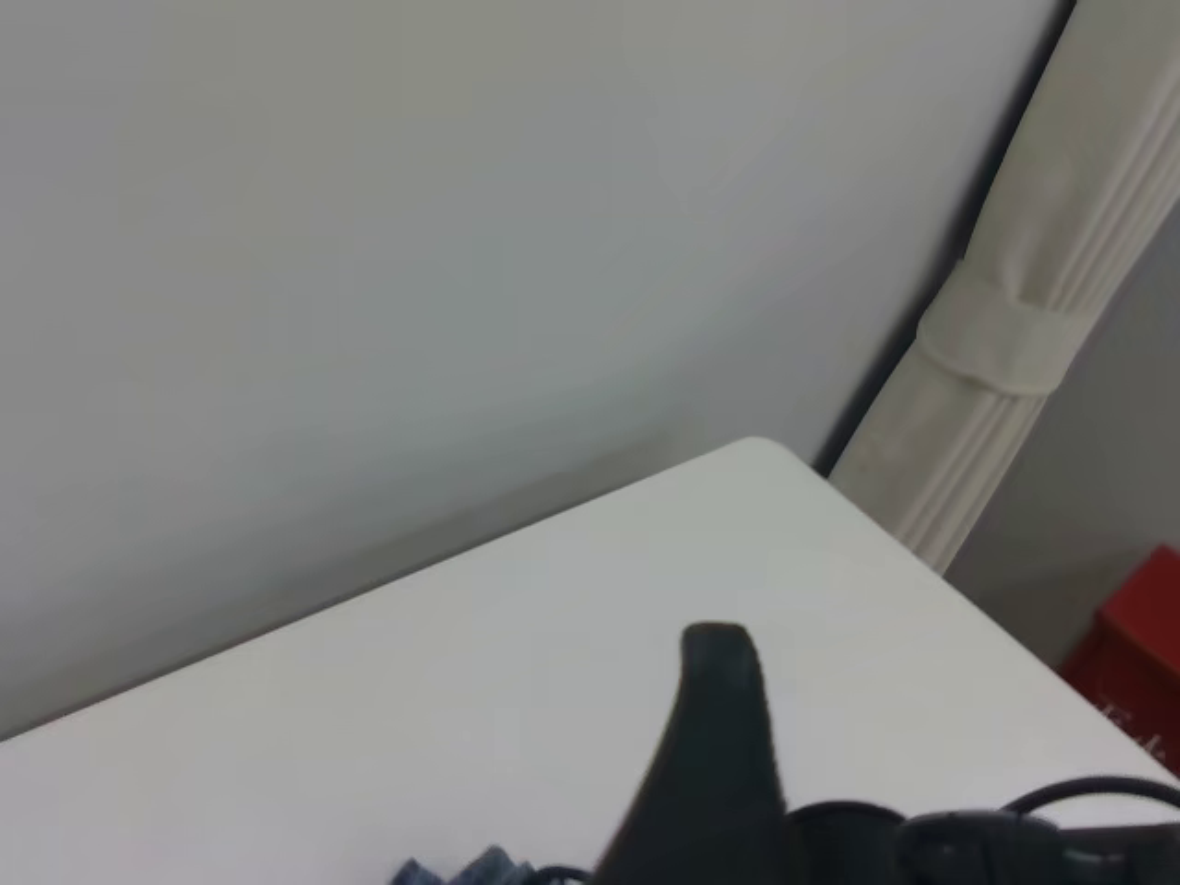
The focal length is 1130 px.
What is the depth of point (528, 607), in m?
0.75
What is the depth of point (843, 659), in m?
0.80
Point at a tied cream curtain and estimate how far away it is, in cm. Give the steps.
Location: (1005, 332)
Endpoints: (970, 239), (1102, 309)
Size in the image = sqrt((1102 - 970)**2 + (309 - 239)**2) = 149 px
Real size ~ 16.0 cm
Distance = focal length * real size / size in the image = 1130 * 16.0 / 149 = 121.3 cm
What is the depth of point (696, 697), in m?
0.11
